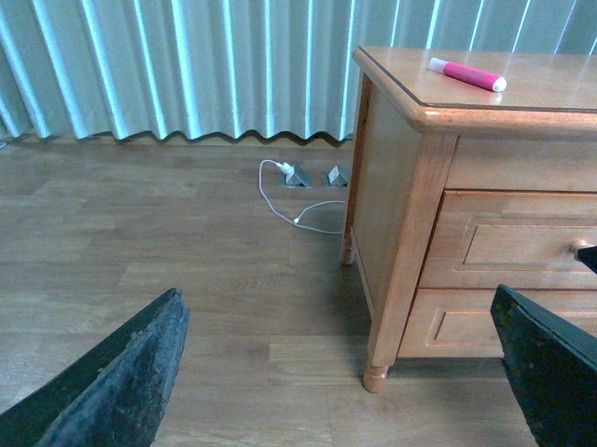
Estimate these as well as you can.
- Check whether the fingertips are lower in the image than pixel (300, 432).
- No.
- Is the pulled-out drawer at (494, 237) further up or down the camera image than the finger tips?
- The pulled-out drawer at (494, 237) is further up in the camera image.
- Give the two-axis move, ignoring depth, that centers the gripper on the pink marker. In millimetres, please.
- Go 203 millimetres right and 7 millimetres up.
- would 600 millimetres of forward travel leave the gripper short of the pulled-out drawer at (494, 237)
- no
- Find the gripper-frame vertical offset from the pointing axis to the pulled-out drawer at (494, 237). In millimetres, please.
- Go 168 millimetres down.
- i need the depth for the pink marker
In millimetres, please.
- 421 millimetres from the camera.
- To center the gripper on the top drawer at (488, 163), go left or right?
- Confirmed: right.
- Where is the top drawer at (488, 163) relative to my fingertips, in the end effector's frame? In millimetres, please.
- It's 196 millimetres right, 68 millimetres down and 301 millimetres forward.
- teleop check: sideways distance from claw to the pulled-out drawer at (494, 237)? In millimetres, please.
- Estimate: 234 millimetres right.
